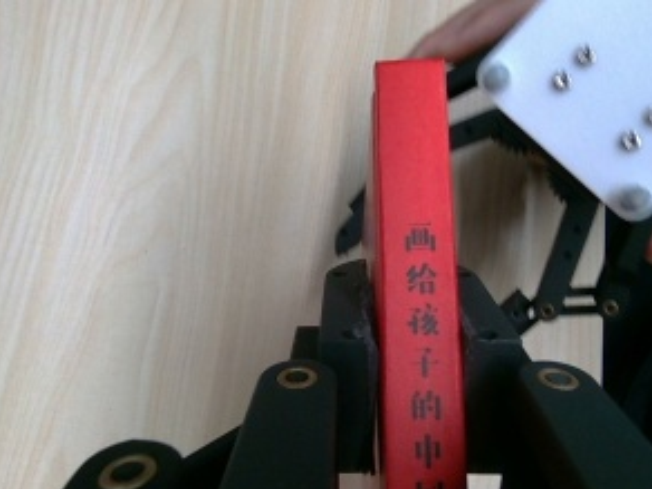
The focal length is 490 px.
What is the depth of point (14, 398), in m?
0.224
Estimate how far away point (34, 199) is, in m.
0.243
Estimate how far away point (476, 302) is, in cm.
8.9
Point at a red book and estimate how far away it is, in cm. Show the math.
Location: (411, 251)
Edges: (377, 301), (457, 296)
Apparent span = sqrt((457 - 377)**2 + (301 - 296)**2) = 80 px
Physical span ~ 1.3 cm
Depth = focal length * physical span / apparent span = 490 * 1.3 / 80 = 8.0 cm
